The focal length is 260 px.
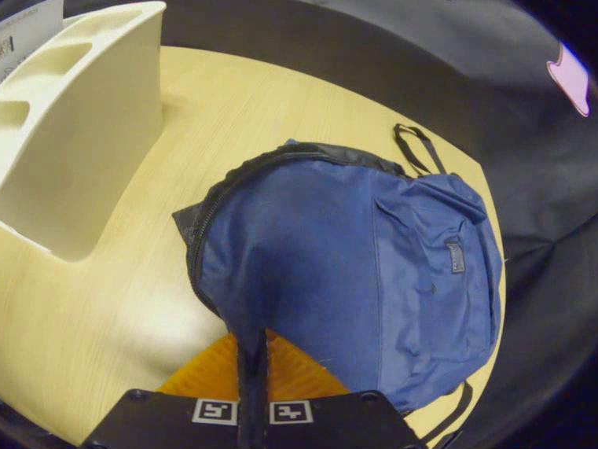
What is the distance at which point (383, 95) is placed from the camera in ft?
1.413

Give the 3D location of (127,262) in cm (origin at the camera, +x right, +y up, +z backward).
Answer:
(-16.2, -4.2, -19.9)

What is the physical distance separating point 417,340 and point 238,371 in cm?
20.1

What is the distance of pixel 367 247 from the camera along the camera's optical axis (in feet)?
0.816

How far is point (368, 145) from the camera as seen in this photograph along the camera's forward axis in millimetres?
375

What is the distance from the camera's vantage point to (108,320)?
0.555 feet

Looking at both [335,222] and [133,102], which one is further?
[335,222]

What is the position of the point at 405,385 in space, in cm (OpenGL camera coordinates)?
(11.6, -17.9, -18.8)

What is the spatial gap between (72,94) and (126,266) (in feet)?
0.594

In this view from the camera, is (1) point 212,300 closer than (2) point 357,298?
Yes

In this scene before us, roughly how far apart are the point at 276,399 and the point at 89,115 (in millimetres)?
209

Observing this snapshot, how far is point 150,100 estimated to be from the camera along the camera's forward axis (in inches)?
7.52

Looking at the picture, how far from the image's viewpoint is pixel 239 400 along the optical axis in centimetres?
7.0

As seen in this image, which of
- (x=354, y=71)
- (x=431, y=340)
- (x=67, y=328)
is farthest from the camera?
(x=354, y=71)

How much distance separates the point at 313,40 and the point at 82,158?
0.429 meters

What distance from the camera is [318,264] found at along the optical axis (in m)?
0.227

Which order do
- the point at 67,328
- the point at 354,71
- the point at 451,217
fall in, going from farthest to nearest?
the point at 354,71 → the point at 451,217 → the point at 67,328

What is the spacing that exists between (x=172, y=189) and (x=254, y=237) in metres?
0.115

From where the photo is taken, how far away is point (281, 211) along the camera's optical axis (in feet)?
0.778

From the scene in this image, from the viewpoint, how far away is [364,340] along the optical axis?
0.204m

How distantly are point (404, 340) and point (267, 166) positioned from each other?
0.243m

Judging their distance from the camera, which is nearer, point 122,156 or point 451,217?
point 122,156

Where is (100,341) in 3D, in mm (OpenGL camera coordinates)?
(-180, -127, -157)
